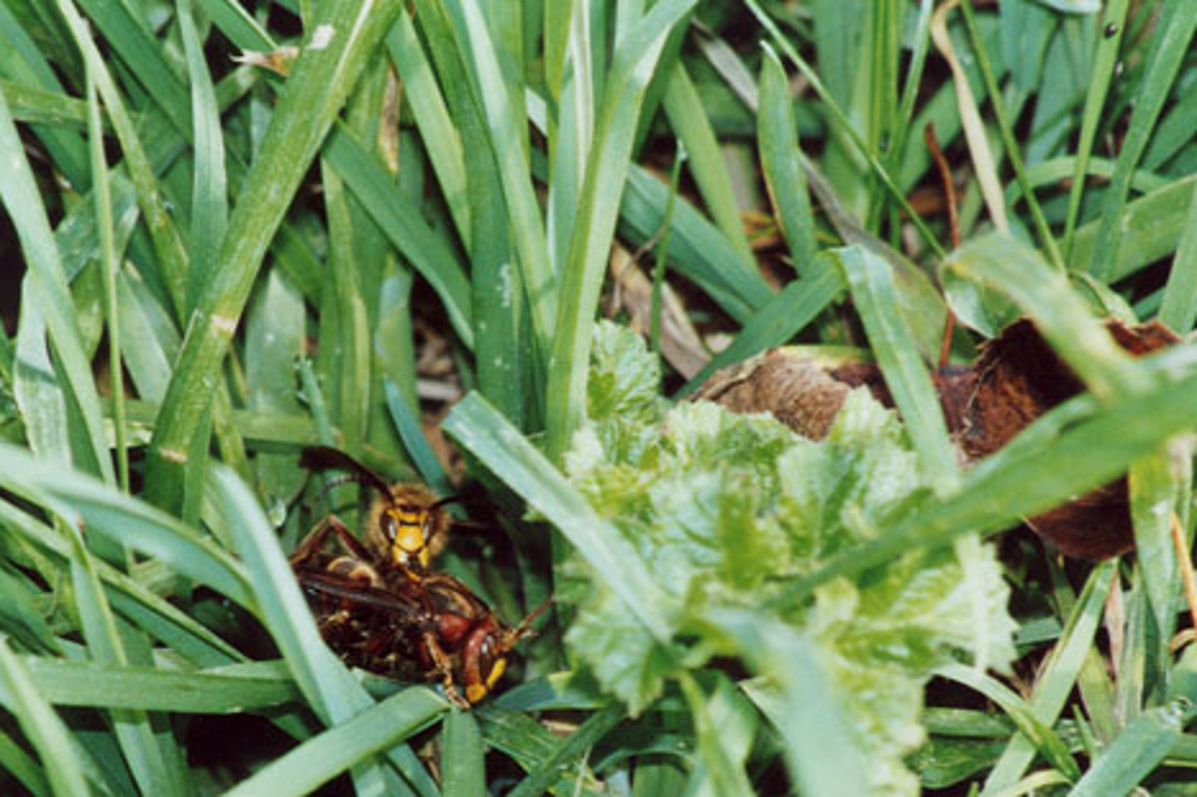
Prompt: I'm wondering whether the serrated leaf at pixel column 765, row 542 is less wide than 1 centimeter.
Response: no

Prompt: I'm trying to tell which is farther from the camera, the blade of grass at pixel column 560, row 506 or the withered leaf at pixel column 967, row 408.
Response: the withered leaf

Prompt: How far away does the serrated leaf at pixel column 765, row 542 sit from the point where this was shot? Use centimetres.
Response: 12.7 centimeters

